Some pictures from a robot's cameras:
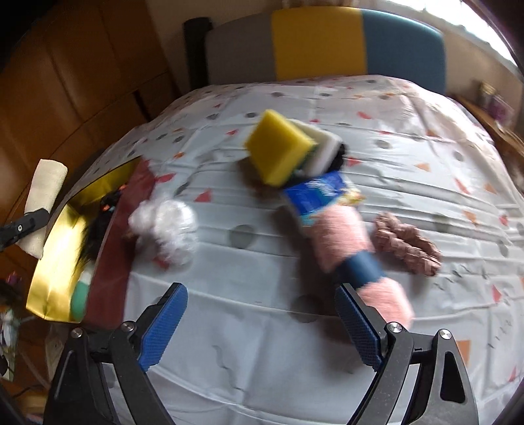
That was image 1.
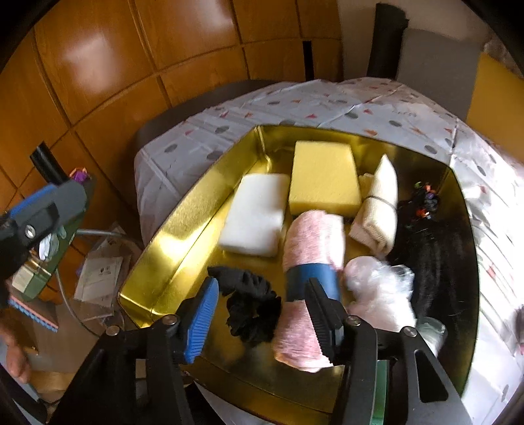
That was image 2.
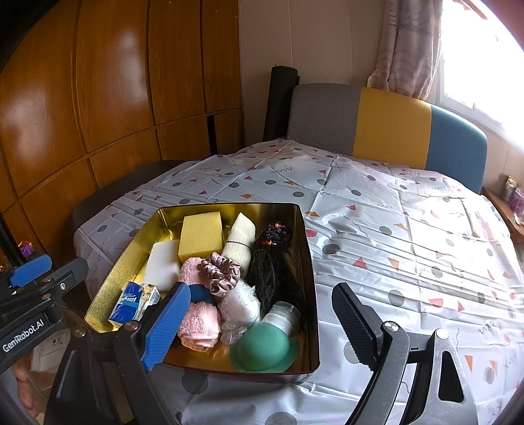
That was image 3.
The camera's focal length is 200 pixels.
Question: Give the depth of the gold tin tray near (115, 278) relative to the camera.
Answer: Close to 23.2 cm.

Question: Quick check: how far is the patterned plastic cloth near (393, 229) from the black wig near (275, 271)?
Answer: That's roughly 29.9 cm.

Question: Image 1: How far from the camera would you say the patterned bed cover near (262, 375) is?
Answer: 12.6 cm or so.

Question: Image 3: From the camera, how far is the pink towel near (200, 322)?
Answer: Roughly 18.8 cm from the viewpoint.

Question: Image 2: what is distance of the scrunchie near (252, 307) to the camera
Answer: I'd estimate 13.6 cm.

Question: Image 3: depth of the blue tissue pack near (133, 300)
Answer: Roughly 21.3 cm.

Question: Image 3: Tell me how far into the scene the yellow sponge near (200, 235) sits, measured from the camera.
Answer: Depth: 30.8 cm.

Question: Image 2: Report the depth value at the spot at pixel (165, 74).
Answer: Close to 52.7 cm.

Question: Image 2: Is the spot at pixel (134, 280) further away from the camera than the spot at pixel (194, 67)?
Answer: No

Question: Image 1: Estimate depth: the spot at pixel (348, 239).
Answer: Around 14.5 cm.

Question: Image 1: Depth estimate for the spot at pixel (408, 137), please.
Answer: Depth: 27.2 cm.

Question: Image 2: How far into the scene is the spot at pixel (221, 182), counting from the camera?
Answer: Roughly 22.8 cm.

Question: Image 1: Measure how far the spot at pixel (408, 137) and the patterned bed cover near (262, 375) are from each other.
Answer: Roughly 42.1 cm in a straight line.

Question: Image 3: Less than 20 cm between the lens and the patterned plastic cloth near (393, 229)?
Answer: No

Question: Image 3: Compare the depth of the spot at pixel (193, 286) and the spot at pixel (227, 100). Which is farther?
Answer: Looks like the spot at pixel (227, 100).

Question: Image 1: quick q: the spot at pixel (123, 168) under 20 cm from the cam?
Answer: No

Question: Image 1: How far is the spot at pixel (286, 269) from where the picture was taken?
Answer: Maybe 18.0 cm.

